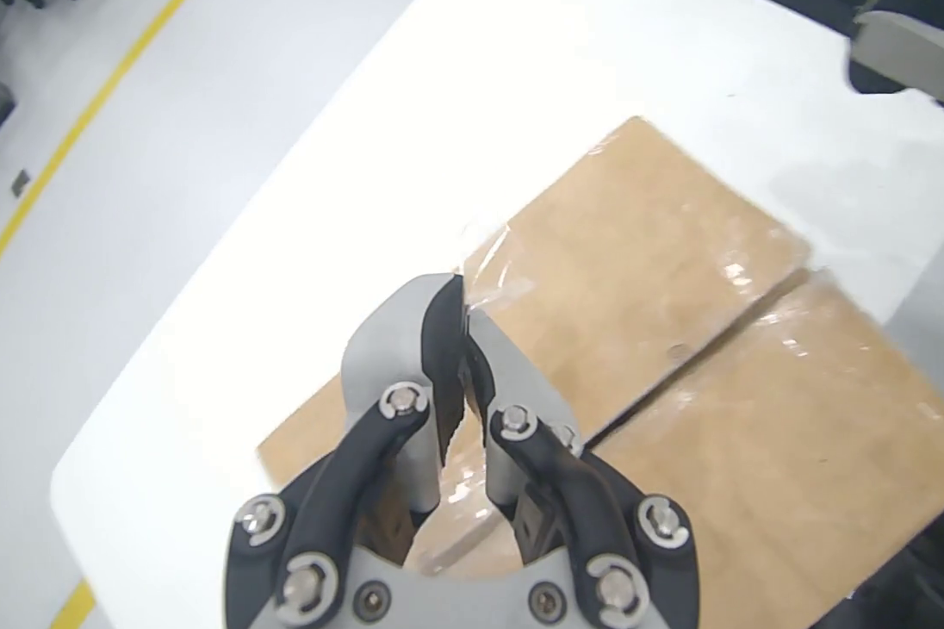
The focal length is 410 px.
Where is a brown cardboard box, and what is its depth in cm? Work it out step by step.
Position in the image: (805, 451)
Opposite edges: (532, 203), (858, 583)
Size in the image = √((858 - 532)² + (583 - 203)²) = 501 px
Real size ≈ 22.6 cm
Distance from the camera = focal length · real size / size in the image = 410 · 22.6 / 501 = 18.5 cm
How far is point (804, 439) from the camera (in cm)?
17.2
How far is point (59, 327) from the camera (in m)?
1.395
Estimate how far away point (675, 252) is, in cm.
20.9
